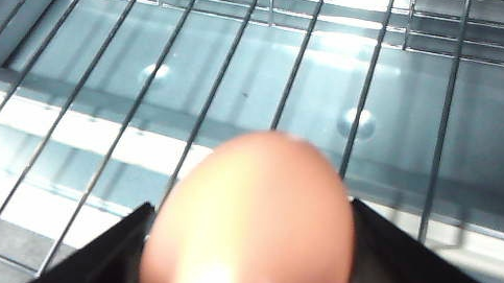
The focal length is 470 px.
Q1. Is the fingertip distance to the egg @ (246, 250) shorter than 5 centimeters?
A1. Yes

